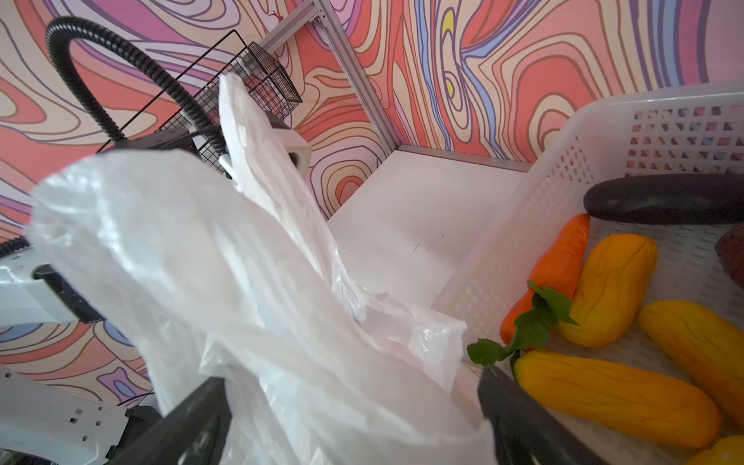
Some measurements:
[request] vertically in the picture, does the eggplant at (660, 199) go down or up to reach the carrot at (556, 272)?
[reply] down
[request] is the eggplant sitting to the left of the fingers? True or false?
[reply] false
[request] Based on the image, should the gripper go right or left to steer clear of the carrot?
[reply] left
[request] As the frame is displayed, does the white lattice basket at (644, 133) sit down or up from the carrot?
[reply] up
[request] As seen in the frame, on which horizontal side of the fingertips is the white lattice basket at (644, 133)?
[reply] right
